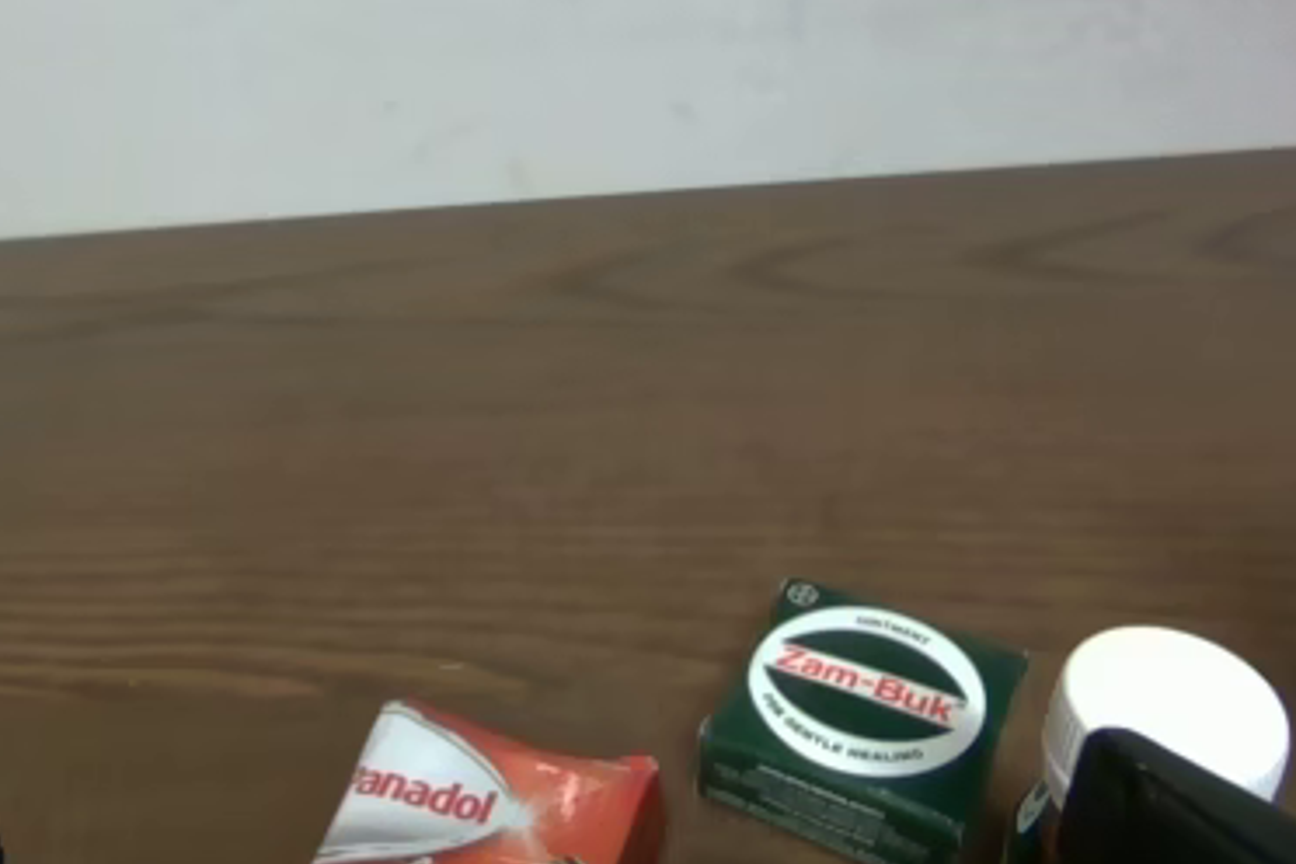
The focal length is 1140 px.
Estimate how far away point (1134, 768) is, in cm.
8.5
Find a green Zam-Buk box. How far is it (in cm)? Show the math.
Location: (851, 729)
Edge pixels: (740, 686), (988, 778)
Span in pixels = √((988 - 740)² + (778 - 686)²) = 265 px
Actual span ≈ 5.9 cm
Distance from the camera = focal length × actual span / span in pixels = 1140 × 5.9 / 265 = 25.4 cm
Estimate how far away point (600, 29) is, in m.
0.574
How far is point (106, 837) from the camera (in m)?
0.295
